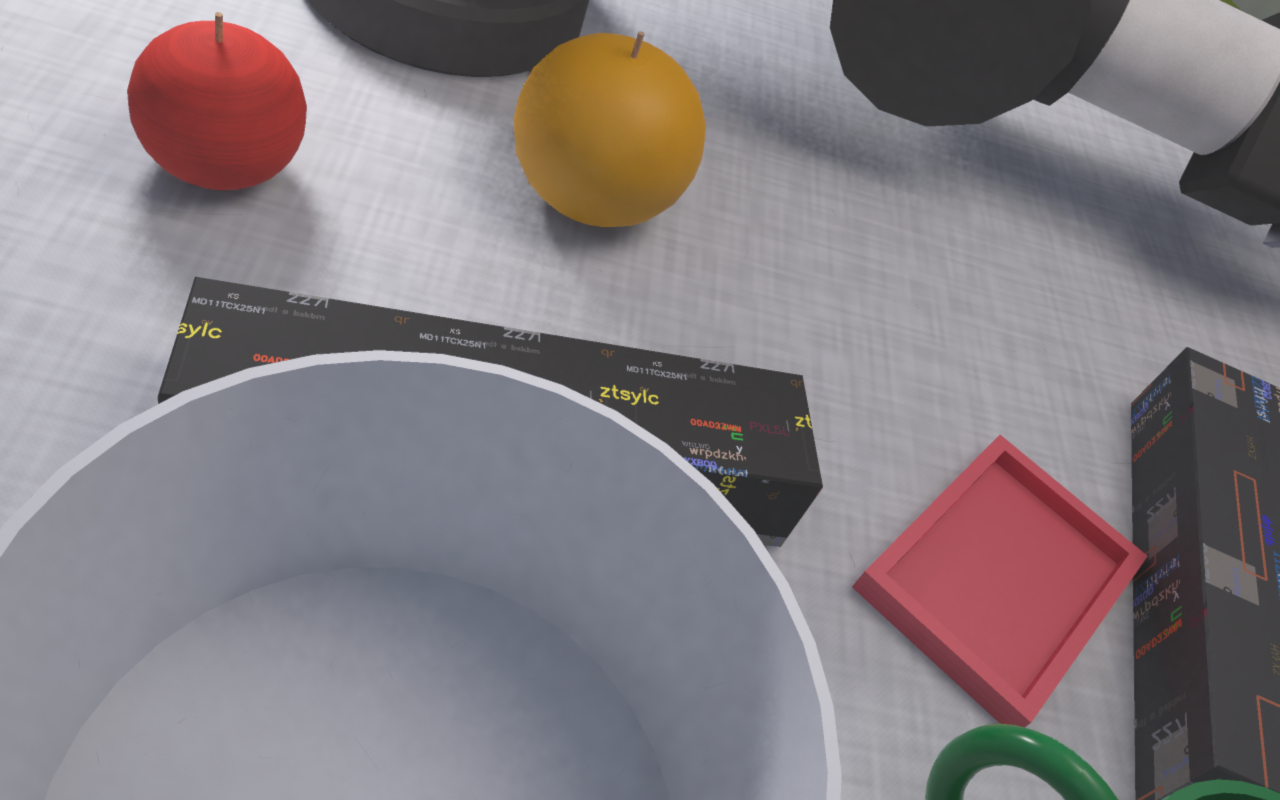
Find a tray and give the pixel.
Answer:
(1002, 581)

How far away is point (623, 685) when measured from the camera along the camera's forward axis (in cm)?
31.6

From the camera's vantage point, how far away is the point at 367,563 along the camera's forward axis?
1.048ft

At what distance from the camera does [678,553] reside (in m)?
0.274

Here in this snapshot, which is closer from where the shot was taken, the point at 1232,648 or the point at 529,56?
the point at 1232,648

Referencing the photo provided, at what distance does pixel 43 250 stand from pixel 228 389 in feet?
0.576

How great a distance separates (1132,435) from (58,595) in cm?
40.7

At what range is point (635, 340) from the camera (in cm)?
41.8

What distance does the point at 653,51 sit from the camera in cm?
42.0

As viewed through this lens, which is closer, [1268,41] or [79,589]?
[79,589]

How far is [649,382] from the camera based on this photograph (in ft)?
1.159

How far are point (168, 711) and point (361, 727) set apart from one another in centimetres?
4.9

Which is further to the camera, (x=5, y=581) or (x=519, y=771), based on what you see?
(x=519, y=771)

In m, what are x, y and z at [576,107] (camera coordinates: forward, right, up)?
(0.401, -0.023, 0.108)

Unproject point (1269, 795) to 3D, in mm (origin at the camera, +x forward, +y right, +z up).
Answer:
(249, 144, -91)

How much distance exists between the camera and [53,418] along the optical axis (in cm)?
32.8

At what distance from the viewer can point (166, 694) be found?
0.282 m

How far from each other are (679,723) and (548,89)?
237 mm
